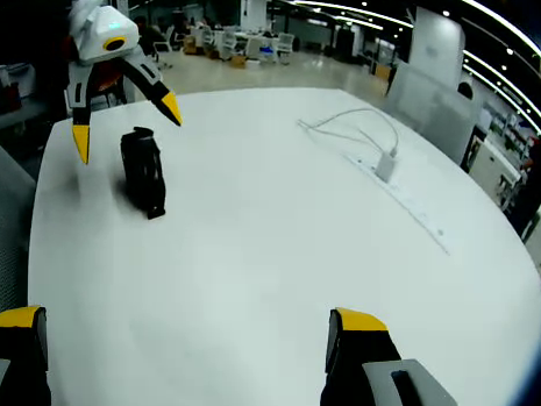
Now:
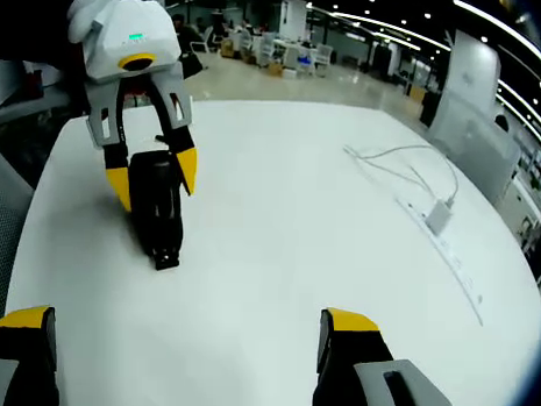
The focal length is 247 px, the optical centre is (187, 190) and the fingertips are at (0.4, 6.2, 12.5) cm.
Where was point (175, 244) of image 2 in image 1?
[161, 200]
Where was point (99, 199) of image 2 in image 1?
[95, 179]
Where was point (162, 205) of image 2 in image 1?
[148, 166]
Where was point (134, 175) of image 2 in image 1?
[126, 149]
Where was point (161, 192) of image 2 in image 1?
[146, 158]
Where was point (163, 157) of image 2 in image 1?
[144, 133]
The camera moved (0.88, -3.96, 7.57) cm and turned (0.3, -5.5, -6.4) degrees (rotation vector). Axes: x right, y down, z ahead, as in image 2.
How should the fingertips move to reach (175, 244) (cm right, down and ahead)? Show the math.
In image 1: (161, 200)
Lens distortion: small
Corrected for the turn = (161, 200) rotated by (-0.3, 5.5, 6.4) degrees = (184, 200)
Shift in y = 200 - 244 = -44 px
Pixels from centre = 200 - 190 = 10 px
Depth = (focal length * move down - pixels from centre * move ahead) / shift = (247 * (-3.96) - 10 * 7.57) / (-44) = (-978.12 - 75.7) / (-44) = -1053.82 / (-44) = 24.0 cm
Right of the camera = (x - centre x) * depth / focal length = (175 - 187) * 24.0 / 247 = -1.2 cm
Down from the camera = (y - centre y) * depth / focal length = (244 - 190) * 24.0 / 247 = 5.2 cm
From the fingertips = (right, down, depth) - fingertips = (-1.2, 5.2, 24.0) - (0.4, 6.2, 12.5) = (-1.6, -1.0, 11.5) cm
If I closed now, would that point be between the fingertips? no
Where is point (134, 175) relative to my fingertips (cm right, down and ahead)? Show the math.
In image 1: (126, 149)
Lens distortion: small
Corrected for the turn = (126, 149) rotated by (-0.3, 5.5, 6.4) degrees = (155, 146)
Shift in y = 146 - 175 = -29 px
Pixels from centre = 146 - 190 = -44 px
Depth = (focal length * move down - pixels from centre * move ahead) / shift = (247 * (-3.96) - (-44) * 7.57) / (-29) = (-978.12 - (-333.08)) / (-29) = -645.04 / (-29) = 22.2 cm
Right of the camera = (x - centre x) * depth / focal length = (134 - 187) * 22.2 / 247 = -4.8 cm
Down from the camera = (y - centre y) * depth / focal length = (175 - 190) * 22.2 / 247 = -1.3 cm
From the fingertips = (right, down, depth) - fingertips = (-4.8, -1.3, 22.2) - (0.4, 6.2, 12.5) = (-5.2, -7.5, 9.7) cm
If I closed now, would that point be between the fingertips? no
